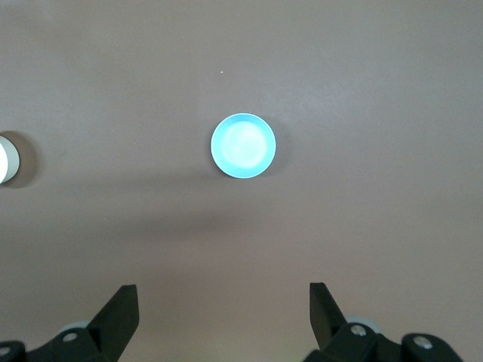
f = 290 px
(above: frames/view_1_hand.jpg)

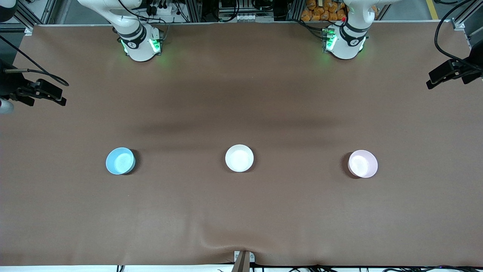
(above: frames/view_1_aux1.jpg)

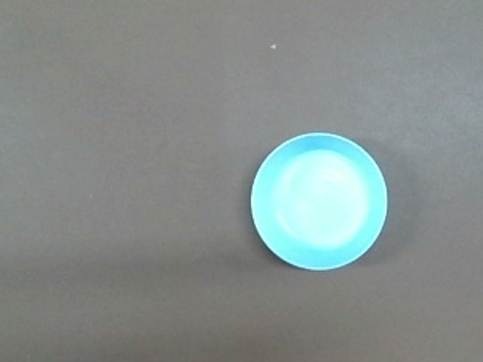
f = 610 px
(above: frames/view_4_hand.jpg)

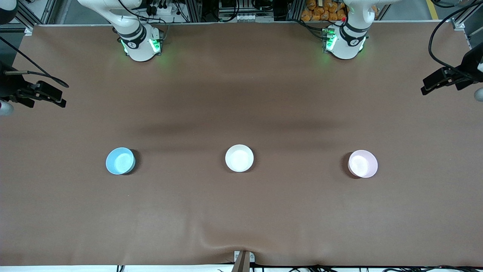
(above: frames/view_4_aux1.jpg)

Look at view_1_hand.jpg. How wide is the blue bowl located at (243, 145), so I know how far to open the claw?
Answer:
about 0.122 metres
